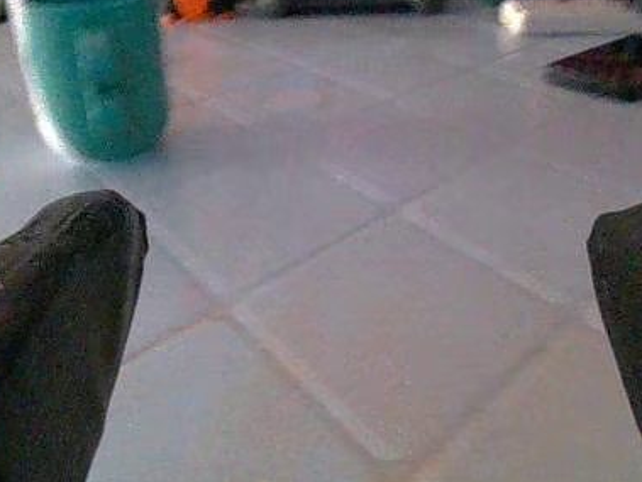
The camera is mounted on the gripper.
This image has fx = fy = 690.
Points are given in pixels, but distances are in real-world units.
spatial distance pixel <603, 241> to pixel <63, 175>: 34 cm
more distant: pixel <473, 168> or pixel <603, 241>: Pixel <473, 168>
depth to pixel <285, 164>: 39 cm
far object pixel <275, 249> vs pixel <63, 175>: Pixel <63, 175>
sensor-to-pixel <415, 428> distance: 22 cm
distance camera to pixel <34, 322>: 7 cm
